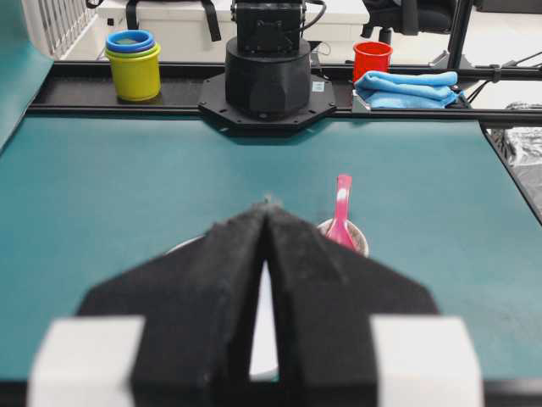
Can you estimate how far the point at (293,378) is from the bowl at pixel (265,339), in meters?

0.390

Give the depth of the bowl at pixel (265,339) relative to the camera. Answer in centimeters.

44.3

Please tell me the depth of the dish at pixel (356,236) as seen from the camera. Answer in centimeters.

51.8

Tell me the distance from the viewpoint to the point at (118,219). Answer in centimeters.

59.2

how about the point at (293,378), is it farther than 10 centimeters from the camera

no

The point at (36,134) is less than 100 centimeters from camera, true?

yes

